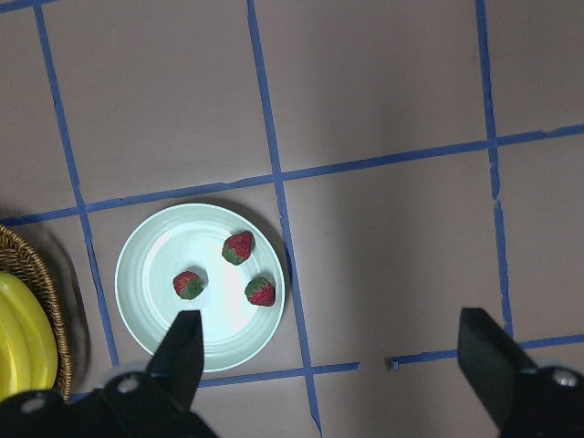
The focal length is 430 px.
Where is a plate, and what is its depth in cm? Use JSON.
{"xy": [181, 237], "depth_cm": 49.4}
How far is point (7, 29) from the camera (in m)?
0.478
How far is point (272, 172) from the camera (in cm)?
48.2
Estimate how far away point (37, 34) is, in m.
0.476
